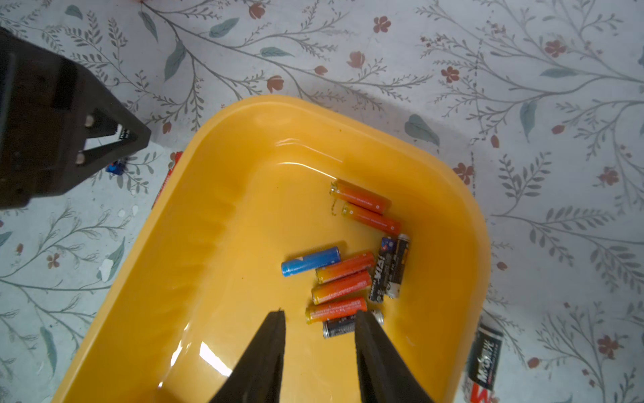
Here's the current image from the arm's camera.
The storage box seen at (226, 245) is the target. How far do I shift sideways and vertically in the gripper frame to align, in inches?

2.9 inches left, then 0.8 inches down

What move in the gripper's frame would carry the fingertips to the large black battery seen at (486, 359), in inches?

4.3 inches right, then 2.7 inches down, then 1.1 inches forward

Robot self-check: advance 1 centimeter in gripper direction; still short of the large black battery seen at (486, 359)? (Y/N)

Y

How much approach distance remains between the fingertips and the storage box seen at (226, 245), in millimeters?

About 78 millimeters

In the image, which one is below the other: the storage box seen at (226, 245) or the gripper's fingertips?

The gripper's fingertips

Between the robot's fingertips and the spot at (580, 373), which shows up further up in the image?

The robot's fingertips

